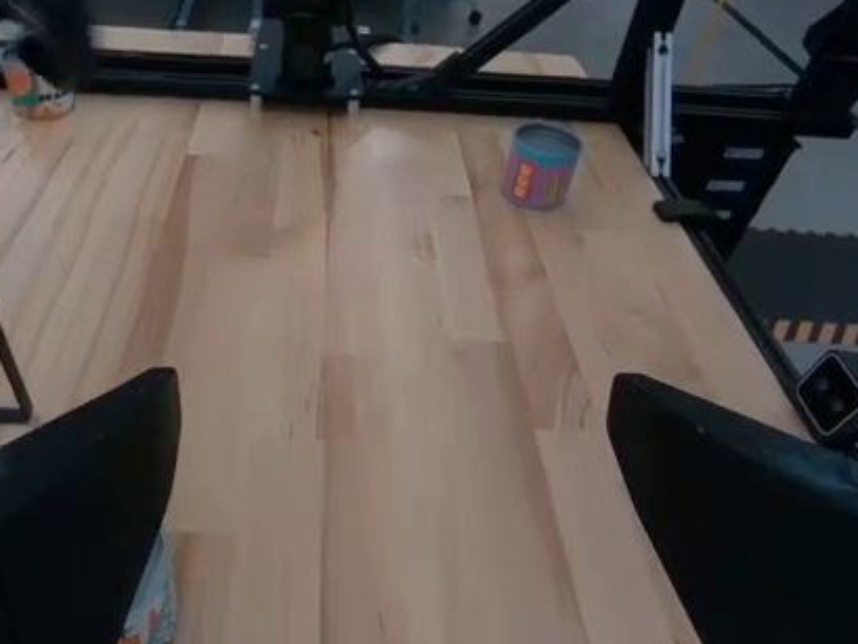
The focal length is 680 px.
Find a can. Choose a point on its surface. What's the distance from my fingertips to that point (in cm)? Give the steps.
Where the fingertips would meet: pixel (411, 410), depth ≈ 11.0 cm
Can: pixel (546, 147), depth ≈ 62.3 cm
Forward = object depth - fingertip depth = 62.3 - 11.0 = 51.3 cm
Right of the fingertips ≈ 17.2 cm
Down from the fingertips ≈ -15.1 cm
Distance = sqrt(forward^2 + right^2 + down^2) = sqrt(51.3^2 + 17.2^2 + (-15.1)^2) = 56.2 cm
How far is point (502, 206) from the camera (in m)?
0.640
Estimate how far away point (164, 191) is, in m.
0.617
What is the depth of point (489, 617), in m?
0.355
